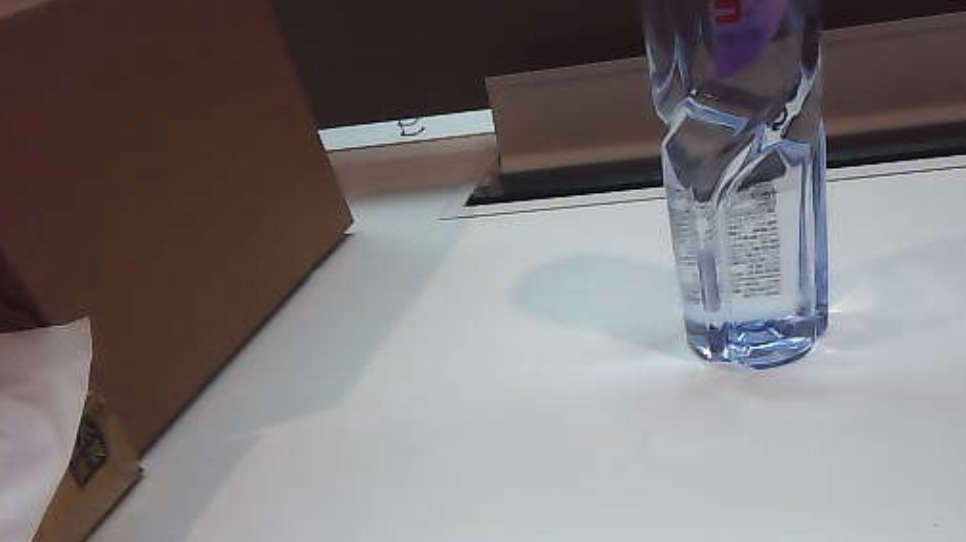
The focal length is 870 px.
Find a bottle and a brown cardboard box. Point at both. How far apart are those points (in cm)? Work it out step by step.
Bottle: pixel (731, 2), depth ~ 28.0 cm
Brown cardboard box: pixel (163, 200), depth ~ 40.2 cm
Difference across the image ~ 24.5 cm
Depth difference = 40.2 - 28.0 = 12.2 cm
Total distance = sqrt(difference across the image**2 + depth difference**2) = sqrt(24.5**2 + 12.2**2) = 27.4 cm
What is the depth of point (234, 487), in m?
0.360
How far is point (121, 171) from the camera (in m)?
0.378
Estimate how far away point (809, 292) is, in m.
0.354
